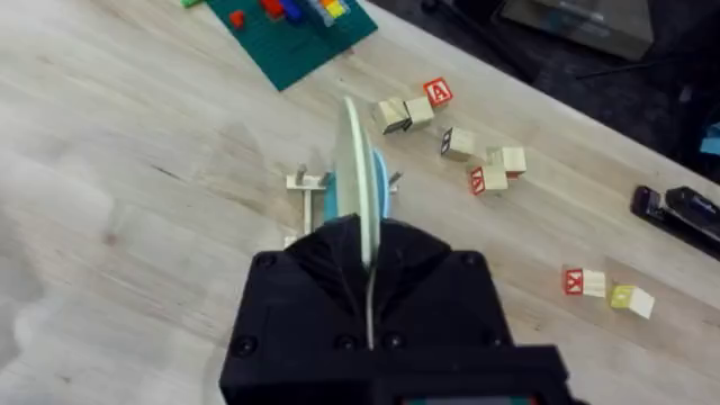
Looking at the rack at (300, 185) and the black stapler at (681, 214), what sits nearer the lens is the rack.
Looking through the camera, point (318, 97) is about 497 millimeters away.
A string stretched from the black stapler at (681, 214) to the rack at (300, 185) would measure 479 millimeters.
Of point (514, 45) and point (451, 125), the shallower in depth is point (451, 125).
Between point (19, 206) and point (621, 27), the one lying at greater depth is point (621, 27).
